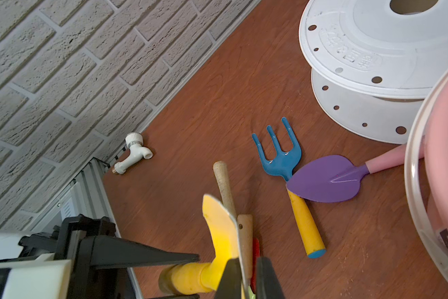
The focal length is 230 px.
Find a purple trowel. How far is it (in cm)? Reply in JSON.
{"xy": [326, 181], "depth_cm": 33.8}
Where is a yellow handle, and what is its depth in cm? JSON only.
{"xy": [312, 241], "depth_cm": 29.8}
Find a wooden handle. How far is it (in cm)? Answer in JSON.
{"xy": [219, 166], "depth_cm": 36.0}
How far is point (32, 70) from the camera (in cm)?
48.6
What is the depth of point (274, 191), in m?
0.373
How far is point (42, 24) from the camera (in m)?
0.466
